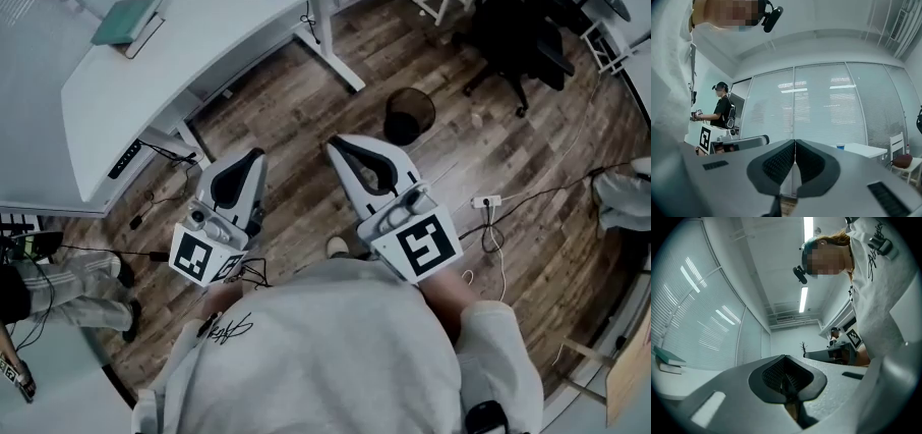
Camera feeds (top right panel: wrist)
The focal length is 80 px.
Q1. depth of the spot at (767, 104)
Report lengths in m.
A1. Estimated at 1.45 m.

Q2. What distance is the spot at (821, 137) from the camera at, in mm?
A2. 985 mm.

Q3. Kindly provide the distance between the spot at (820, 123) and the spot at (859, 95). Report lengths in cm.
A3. Estimated: 82 cm.

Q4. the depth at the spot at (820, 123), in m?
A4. That's 1.05 m.

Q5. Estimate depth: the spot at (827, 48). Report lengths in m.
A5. The camera is 1.39 m from the spot at (827, 48).

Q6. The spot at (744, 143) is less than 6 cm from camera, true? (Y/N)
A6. N

